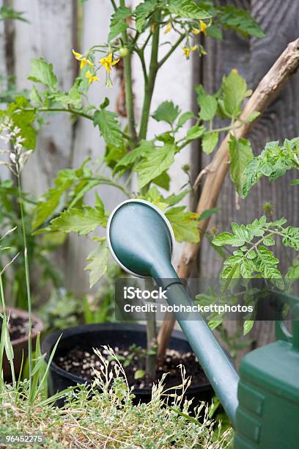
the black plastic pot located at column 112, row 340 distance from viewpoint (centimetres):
171.1
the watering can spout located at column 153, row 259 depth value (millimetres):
1200
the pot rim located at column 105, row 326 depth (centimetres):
172.7
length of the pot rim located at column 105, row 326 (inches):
11.8
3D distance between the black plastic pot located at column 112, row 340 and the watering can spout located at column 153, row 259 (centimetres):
54.4
